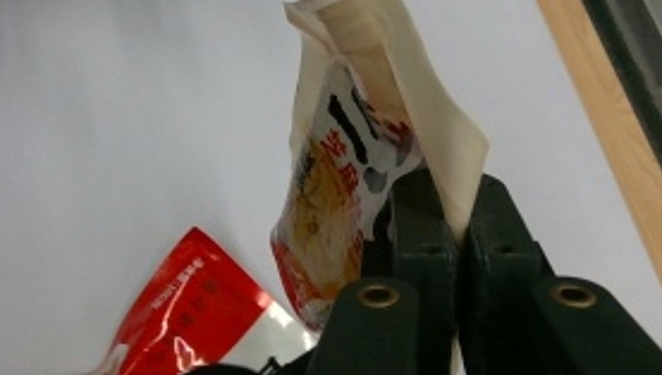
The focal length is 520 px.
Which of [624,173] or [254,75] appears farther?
[624,173]

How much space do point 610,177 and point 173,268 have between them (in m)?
0.369

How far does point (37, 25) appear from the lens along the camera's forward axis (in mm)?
370

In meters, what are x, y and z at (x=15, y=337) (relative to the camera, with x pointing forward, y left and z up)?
(0.303, 0.167, -0.081)

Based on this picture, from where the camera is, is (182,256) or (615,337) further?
(182,256)

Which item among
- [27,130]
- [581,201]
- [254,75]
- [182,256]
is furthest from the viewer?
[581,201]

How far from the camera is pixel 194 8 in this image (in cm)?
40.3

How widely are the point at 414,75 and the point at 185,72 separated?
321 millimetres

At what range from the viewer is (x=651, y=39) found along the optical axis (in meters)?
1.387

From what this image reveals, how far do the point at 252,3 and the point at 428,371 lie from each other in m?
0.387

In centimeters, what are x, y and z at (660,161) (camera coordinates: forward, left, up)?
(129.2, -88.8, 7.0)

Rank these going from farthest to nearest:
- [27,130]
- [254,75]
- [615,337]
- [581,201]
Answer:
[581,201], [254,75], [27,130], [615,337]

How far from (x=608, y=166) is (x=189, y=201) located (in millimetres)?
356

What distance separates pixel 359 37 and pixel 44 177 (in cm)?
29.9

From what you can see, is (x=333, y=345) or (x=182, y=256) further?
(x=182, y=256)

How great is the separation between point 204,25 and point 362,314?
1.224 ft

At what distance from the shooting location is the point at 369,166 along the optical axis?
0.410ft

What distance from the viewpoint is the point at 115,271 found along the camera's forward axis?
0.325 m

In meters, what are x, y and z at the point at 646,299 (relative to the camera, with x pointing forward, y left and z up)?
(0.404, -0.263, -0.094)

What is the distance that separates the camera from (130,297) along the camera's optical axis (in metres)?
0.322

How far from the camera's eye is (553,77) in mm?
467

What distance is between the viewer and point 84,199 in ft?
1.103

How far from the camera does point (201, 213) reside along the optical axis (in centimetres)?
34.9
